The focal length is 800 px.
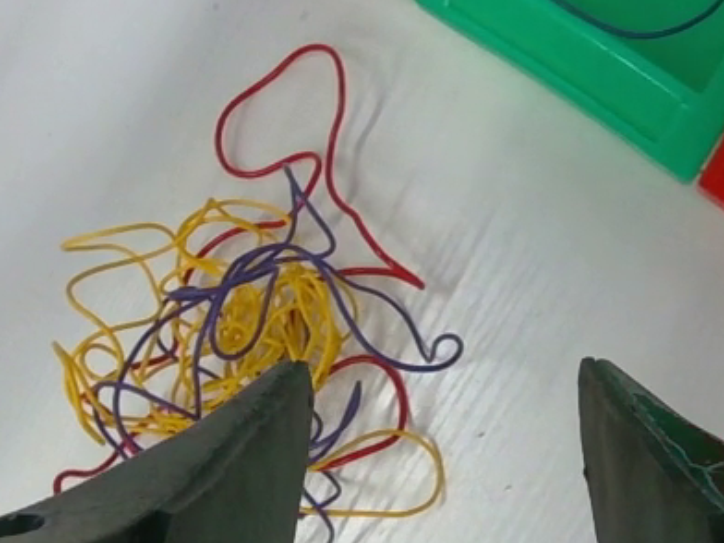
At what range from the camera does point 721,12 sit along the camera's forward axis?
0.887ft

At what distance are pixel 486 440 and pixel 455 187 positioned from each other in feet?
0.313

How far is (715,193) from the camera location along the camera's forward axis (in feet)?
0.779

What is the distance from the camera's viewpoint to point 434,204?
306mm

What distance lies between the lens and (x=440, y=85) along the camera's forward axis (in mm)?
312

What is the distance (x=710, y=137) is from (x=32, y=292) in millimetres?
290

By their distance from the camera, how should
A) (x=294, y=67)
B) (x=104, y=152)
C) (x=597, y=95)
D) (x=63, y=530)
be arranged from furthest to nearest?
1. (x=104, y=152)
2. (x=294, y=67)
3. (x=597, y=95)
4. (x=63, y=530)

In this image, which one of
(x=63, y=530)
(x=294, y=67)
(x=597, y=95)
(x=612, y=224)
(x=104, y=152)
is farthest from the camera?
(x=104, y=152)

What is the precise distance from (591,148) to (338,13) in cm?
12.1

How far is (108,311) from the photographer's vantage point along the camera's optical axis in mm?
354

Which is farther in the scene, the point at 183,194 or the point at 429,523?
the point at 183,194

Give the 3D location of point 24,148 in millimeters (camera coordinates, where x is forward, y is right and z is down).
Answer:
(384, -153, -56)

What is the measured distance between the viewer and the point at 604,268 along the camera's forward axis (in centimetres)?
27.8

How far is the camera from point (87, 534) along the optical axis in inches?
2.82

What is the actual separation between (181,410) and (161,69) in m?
0.150

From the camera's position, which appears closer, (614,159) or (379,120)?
(614,159)

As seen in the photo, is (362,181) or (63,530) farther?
(362,181)

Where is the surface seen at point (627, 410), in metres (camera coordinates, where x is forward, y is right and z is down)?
(0.108, 0.037, 0.019)

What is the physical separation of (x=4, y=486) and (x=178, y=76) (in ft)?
0.634

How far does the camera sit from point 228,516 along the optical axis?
96mm

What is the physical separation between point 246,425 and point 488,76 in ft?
0.747

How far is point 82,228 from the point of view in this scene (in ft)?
1.200

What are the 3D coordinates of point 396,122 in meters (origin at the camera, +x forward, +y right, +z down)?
(0.317, 0.014, -0.059)
